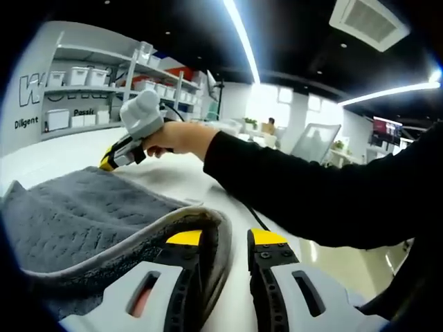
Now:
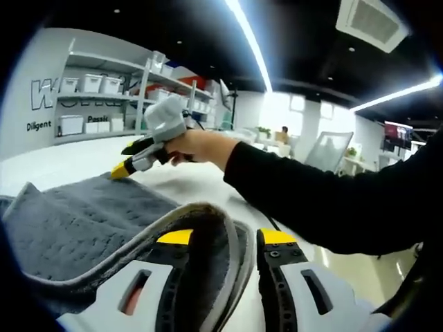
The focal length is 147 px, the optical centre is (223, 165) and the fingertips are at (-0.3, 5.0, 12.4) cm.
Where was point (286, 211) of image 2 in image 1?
[272, 204]
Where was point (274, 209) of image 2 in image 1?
[258, 202]
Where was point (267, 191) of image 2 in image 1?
[254, 184]
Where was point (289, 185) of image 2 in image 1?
[273, 179]
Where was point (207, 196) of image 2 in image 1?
[189, 187]
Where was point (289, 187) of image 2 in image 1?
[273, 180]
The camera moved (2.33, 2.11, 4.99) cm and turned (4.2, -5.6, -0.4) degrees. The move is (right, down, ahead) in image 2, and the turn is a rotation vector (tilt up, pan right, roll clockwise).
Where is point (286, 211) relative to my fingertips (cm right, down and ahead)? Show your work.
Match in image 1: (272, 204)
Lens distortion: small
Without the rotation = (272, 204) rotated by (-4.2, 5.6, 0.4) degrees = (290, 218)
Shift in y = 218 - 211 = 7 px, too small to triangulate
Depth ~ 19.7 cm
Right of the camera ~ 9.5 cm
Down from the camera ~ 6.8 cm
Offset = (right, down, depth) - fingertips = (9.5, 6.8, 19.7) - (-0.3, 5.0, 12.4) = (9.8, 1.8, 7.3) cm
Between the fingers? no
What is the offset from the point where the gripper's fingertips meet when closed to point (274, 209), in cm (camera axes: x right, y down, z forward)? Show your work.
Match in image 1: (258, 202)
Lens distortion: small
Without the rotation = (258, 202) rotated by (-4.2, 5.6, 0.4) degrees = (274, 215)
Shift in y = 215 - 209 = 6 px, too small to triangulate
Depth ~ 21.1 cm
Right of the camera ~ 7.9 cm
Down from the camera ~ 6.9 cm
Offset = (right, down, depth) - fingertips = (7.9, 6.9, 21.1) - (-0.3, 5.0, 12.4) = (8.2, 1.9, 8.7) cm
Between the fingers? no
